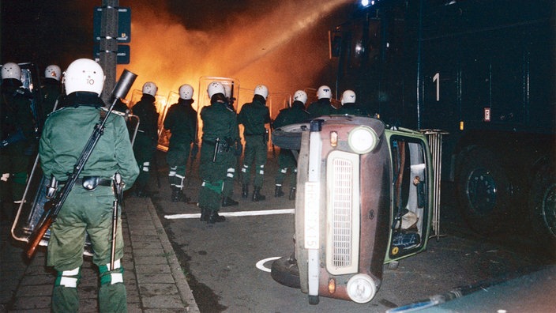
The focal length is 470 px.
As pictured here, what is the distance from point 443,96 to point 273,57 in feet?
56.2

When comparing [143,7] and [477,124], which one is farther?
[143,7]

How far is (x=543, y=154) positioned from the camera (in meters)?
5.90

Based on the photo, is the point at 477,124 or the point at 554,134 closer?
the point at 554,134

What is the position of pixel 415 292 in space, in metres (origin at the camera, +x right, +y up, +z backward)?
(1.29, -1.28, -4.43)

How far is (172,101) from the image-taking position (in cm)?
1416

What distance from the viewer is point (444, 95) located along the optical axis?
724 centimetres

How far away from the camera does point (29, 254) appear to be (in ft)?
11.1

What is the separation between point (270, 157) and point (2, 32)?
1141cm

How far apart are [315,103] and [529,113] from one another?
4567mm

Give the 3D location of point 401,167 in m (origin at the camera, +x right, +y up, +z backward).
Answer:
(1.25, -0.12, -4.75)

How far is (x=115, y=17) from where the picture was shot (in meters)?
6.43

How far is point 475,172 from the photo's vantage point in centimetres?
680

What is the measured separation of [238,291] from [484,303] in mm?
2733

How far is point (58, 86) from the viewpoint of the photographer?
836 centimetres

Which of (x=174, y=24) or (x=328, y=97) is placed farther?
(x=174, y=24)

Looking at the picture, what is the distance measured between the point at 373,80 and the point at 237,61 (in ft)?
53.3

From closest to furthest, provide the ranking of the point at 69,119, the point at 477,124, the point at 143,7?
the point at 69,119 → the point at 477,124 → the point at 143,7

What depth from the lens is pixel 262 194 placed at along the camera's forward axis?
9.50 metres

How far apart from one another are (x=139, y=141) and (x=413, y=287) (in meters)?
6.08

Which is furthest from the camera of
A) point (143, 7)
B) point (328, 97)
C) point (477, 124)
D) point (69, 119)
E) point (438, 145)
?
point (143, 7)

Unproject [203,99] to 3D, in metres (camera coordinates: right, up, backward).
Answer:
(-2.56, 1.94, -16.17)

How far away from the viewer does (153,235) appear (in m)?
6.13
